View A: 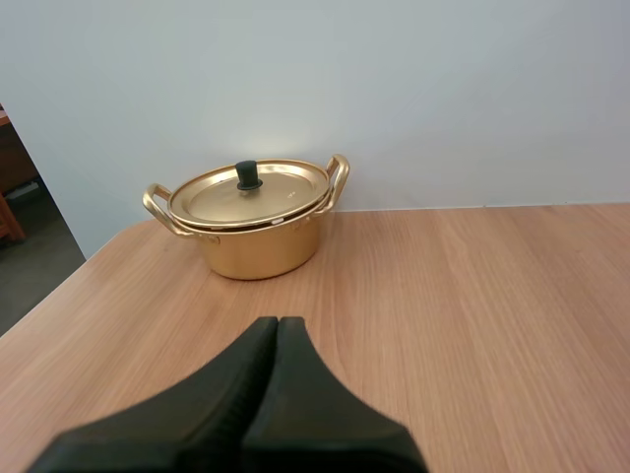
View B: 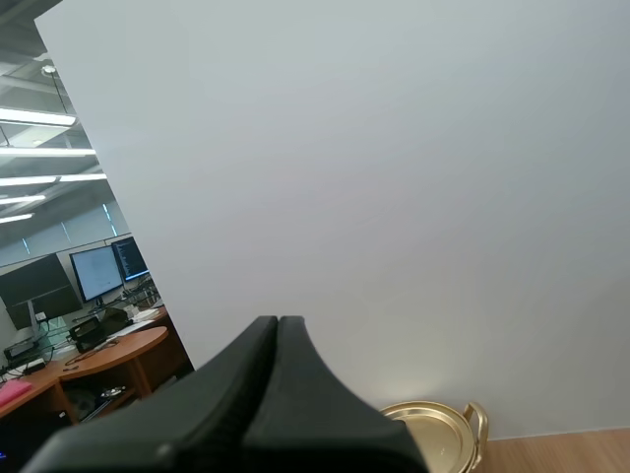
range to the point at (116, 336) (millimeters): 2170
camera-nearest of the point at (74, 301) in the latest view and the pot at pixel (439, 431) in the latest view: pot at pixel (439, 431) in the latest view
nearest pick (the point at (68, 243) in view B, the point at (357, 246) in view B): point at (357, 246) in view B
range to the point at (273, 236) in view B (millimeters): 552
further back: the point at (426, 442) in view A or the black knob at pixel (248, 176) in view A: black knob at pixel (248, 176) in view A
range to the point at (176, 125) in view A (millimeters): 469
